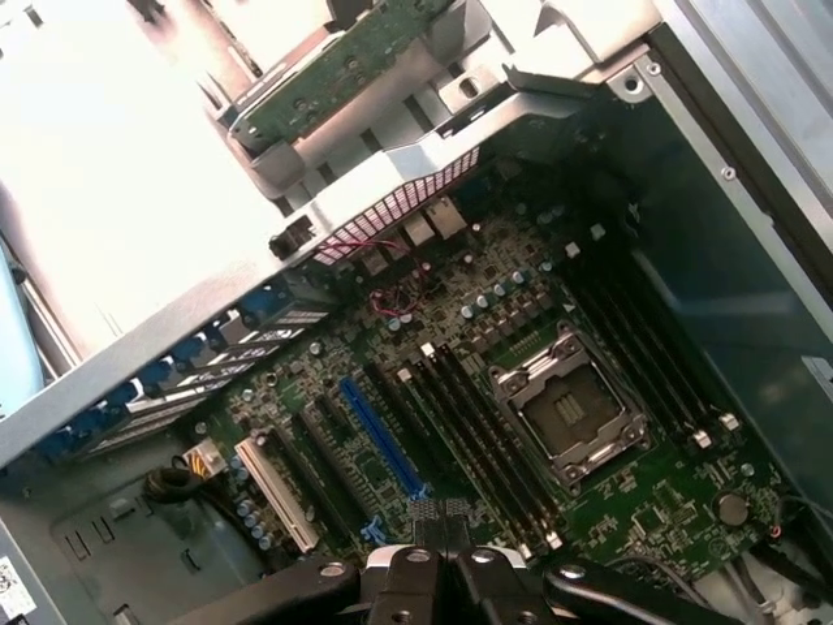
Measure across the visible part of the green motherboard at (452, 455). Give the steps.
Real span ≈ 28.7 cm
Edge pixels: (318, 543), (669, 314)
Span in the image = √((669 - 318)² + (543 - 314)²) = 419 px
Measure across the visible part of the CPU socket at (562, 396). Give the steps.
Real span ≈ 8.3 cm
Edge pixels: (536, 355), (604, 461)
Span in the image = √((604 - 536)² + (461 - 355)²) = 126 px
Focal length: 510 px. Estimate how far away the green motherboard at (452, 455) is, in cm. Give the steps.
Distance from the camera = focal length × real span / span in the image = 510 × 28.7 / 419 = 34.9 cm
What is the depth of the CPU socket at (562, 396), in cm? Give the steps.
Distance from the camera = focal length × real span / span in the image = 510 × 8.3 / 126 = 33.6 cm
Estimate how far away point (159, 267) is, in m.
0.382
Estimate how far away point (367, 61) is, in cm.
32.9
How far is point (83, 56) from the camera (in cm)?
38.8
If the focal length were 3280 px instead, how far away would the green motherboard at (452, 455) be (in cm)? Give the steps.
Distance from the camera = focal length × real span / span in the image = 3280 × 28.7 / 419 = 224.7 cm
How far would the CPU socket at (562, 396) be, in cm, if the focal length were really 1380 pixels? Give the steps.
Distance from the camera = focal length × real span / span in the image = 1380 × 8.3 / 126 = 90.9 cm
